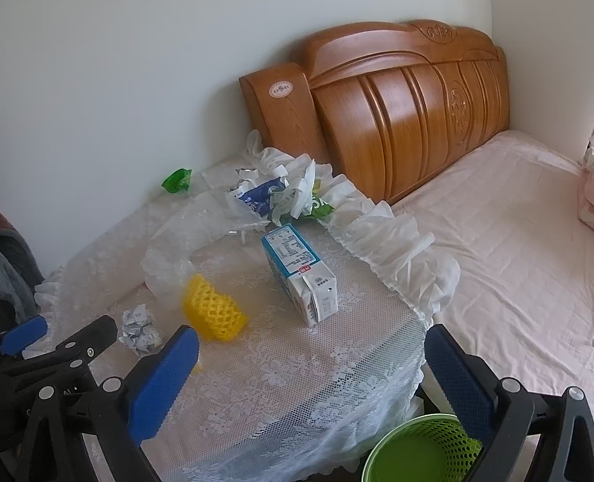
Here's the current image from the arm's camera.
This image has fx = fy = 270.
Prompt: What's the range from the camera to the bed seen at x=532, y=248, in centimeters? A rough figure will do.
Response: 62

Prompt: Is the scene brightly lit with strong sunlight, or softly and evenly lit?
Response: Softly and evenly lit

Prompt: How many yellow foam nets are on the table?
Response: One

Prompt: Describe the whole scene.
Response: A table covered with a lacy cloth stands beside a bed with a carved wooden headboard. On the cloth are a blue and white carton, a yellow foam net, crumpled foil and various wrappers and plastic. A green basket sits below the table, and black gripper parts with blue pads reach in from the lower edges.

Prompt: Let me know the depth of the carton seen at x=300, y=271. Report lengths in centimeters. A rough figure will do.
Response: 28

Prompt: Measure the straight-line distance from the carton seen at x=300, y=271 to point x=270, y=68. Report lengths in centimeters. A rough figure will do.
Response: 51

